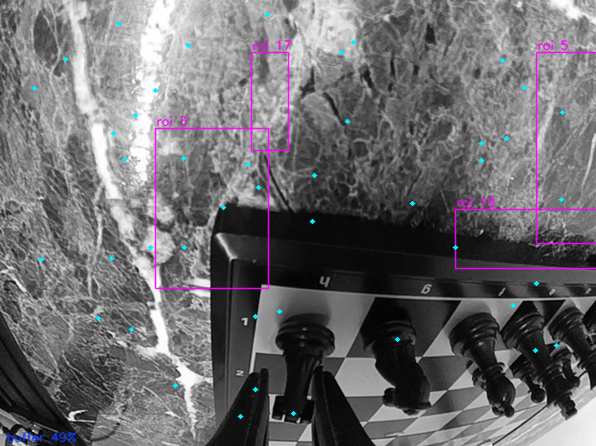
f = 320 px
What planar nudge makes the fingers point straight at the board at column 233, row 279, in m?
In the plane perpendicular to the gripper's axis, the tool must move to align with the board at column 233, row 279 by 0.015 m left and 0.038 m up.

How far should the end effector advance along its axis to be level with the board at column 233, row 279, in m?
The remaining forward travel before the fingers are even with the board at column 233, row 279 is 0.006 m.

